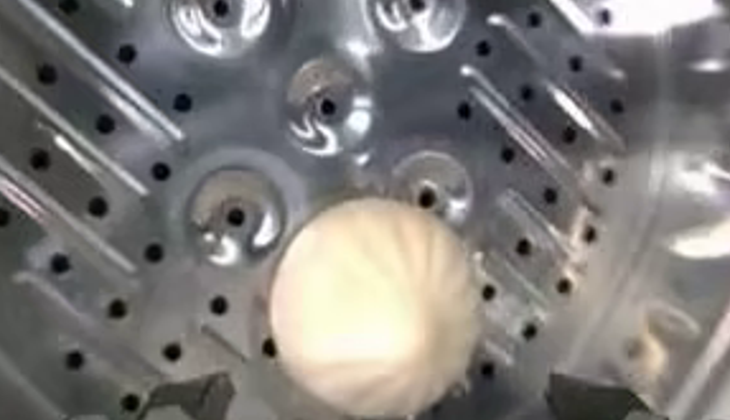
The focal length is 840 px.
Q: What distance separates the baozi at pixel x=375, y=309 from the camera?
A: ~26.9 centimeters
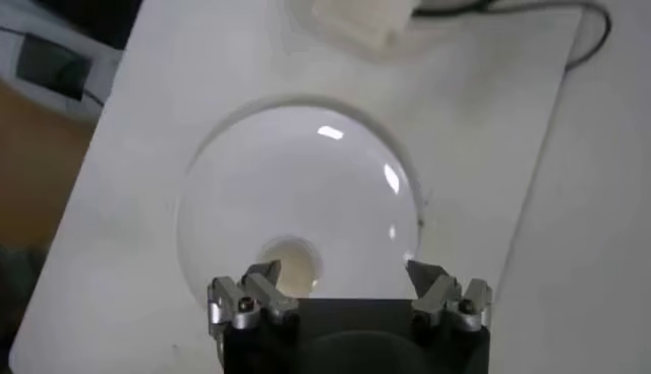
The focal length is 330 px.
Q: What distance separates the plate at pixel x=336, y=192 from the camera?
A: ~44.6 centimeters
